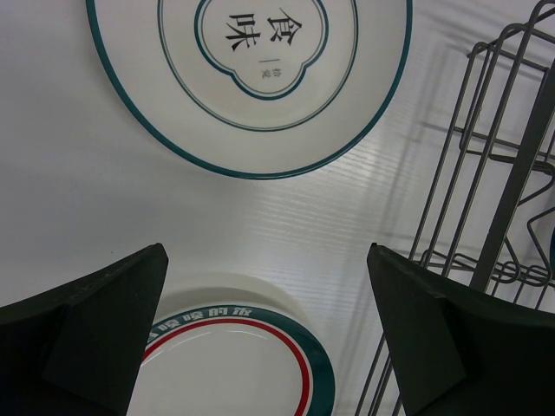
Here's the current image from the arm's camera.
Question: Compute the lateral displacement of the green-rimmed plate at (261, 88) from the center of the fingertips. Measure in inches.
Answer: 0.2 inches to the left

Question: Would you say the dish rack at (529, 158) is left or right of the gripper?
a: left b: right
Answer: b

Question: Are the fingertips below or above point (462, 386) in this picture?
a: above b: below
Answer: a

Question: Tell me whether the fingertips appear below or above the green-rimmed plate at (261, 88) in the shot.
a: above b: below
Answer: b

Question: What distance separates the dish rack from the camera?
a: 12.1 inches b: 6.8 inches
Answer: b

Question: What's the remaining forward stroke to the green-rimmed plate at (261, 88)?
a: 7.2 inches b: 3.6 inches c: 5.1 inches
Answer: c

